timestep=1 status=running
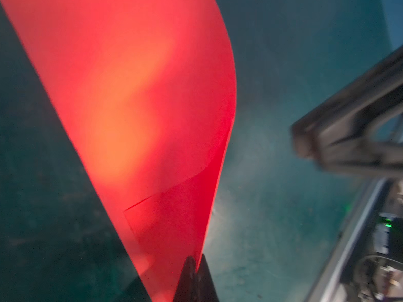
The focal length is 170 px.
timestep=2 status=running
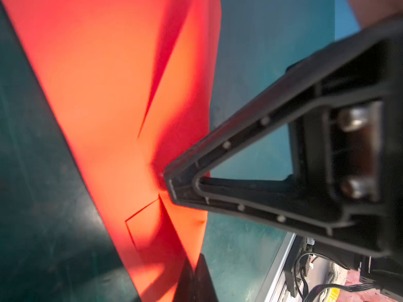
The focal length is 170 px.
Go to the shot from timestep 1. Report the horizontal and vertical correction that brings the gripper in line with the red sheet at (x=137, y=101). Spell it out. Left three centimetres; up seven centimetres
